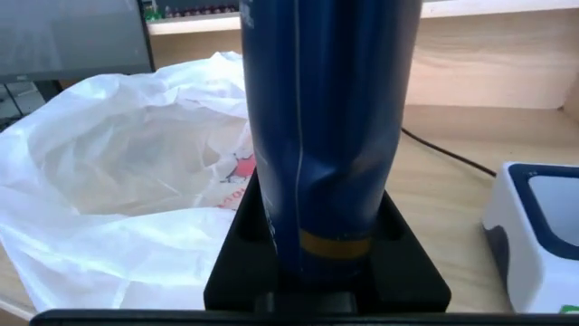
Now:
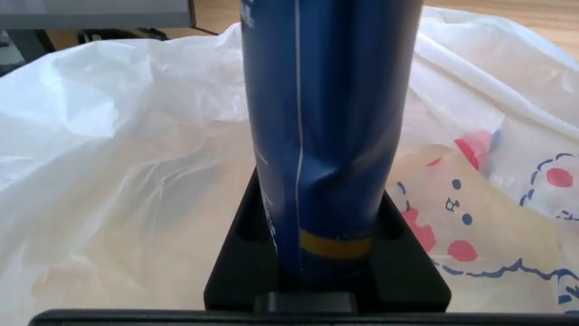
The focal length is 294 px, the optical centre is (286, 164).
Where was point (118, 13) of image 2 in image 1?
[107, 66]
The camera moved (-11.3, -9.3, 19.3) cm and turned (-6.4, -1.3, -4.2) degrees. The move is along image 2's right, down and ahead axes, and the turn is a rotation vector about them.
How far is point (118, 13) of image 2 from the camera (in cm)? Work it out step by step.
Match in image 1: (107, 66)
Lens distortion: small
Corrected for the turn = (107, 66) rotated by (6.4, 1.3, 4.2) degrees = (117, 16)
Parallax in y = 16 - 13 = 3 px, too small to triangulate
Depth ~ 30.4 cm
